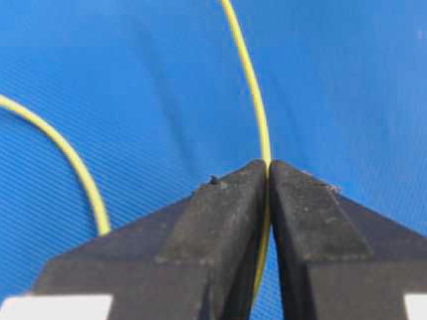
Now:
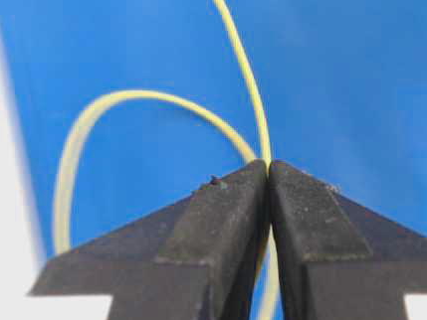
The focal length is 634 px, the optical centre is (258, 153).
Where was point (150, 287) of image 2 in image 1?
on the gripper
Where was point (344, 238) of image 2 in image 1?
on the gripper
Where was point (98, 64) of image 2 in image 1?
out of view
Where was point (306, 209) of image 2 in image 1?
on the gripper
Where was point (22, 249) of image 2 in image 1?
out of view
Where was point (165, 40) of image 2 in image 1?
out of view
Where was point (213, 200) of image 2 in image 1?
on the gripper
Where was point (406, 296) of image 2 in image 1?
on the gripper
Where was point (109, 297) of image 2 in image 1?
on the gripper
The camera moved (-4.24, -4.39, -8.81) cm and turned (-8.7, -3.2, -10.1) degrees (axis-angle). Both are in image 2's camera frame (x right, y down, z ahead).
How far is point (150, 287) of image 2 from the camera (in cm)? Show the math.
In image 1: it moves with the camera, so can't triangulate
Depth by eye ≈ 7.3 cm
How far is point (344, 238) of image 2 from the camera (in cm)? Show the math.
In image 1: it moves with the camera, so can't triangulate
Depth by eye ≈ 9.2 cm
